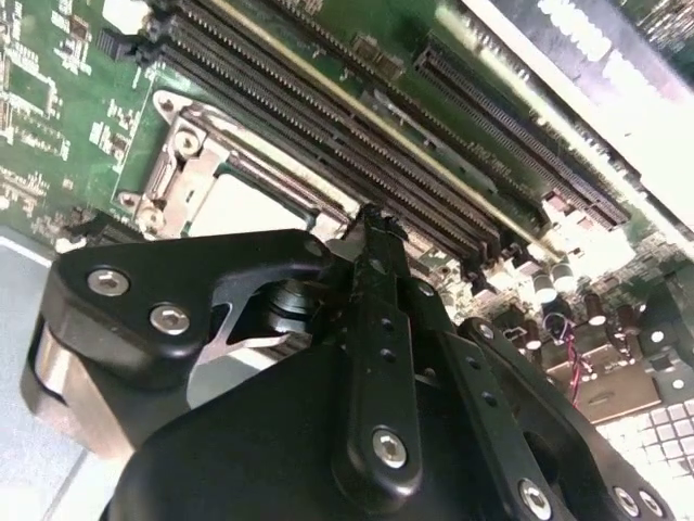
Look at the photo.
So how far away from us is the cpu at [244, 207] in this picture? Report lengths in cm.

16.7 centimeters

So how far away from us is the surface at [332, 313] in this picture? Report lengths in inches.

4.4 inches

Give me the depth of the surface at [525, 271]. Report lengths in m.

0.153 meters

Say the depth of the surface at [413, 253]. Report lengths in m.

0.180 meters

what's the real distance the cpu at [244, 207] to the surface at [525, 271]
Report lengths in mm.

107 millimeters

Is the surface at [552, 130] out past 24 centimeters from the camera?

no

